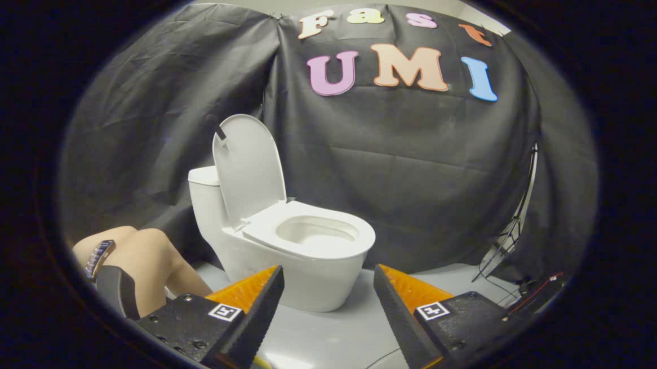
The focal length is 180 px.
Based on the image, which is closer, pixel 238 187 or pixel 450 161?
pixel 238 187

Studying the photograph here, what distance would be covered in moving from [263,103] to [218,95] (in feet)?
0.825

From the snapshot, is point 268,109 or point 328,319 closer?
point 328,319

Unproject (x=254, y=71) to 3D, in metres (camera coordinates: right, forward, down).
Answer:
(-0.372, 0.669, -0.644)

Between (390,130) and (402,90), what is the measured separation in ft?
0.690

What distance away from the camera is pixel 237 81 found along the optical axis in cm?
61.1

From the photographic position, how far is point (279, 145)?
0.800 meters

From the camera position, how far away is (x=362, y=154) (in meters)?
0.701

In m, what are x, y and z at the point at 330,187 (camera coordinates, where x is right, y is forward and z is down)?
(0.008, 0.761, 0.015)

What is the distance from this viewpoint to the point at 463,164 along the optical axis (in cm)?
57.0

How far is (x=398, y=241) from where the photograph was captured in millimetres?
702

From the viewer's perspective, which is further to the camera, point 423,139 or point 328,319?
point 423,139

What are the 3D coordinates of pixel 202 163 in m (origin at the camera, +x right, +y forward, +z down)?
(-0.473, 0.553, -0.094)

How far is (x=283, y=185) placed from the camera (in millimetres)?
679

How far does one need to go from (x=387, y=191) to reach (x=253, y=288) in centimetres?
65.9

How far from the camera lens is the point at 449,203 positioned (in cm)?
61.3

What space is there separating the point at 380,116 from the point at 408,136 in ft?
0.476

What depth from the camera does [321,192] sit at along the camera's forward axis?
77.7 centimetres

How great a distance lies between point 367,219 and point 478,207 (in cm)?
50.5

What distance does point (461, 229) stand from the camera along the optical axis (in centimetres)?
61.0

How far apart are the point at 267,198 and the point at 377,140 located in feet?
1.560
